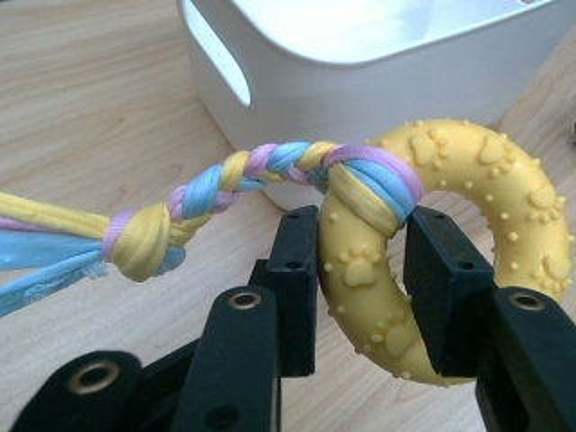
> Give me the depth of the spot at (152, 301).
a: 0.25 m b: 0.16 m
a: 0.25 m
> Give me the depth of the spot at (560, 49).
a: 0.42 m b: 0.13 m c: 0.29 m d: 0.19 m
a: 0.42 m
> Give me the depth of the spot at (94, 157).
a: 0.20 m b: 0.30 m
b: 0.30 m
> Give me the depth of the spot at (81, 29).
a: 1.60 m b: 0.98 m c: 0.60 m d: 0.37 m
d: 0.37 m
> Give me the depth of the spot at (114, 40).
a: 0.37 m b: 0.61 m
a: 0.37 m
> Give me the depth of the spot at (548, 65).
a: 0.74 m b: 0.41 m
b: 0.41 m
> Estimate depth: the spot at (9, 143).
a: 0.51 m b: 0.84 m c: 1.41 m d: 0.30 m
d: 0.30 m
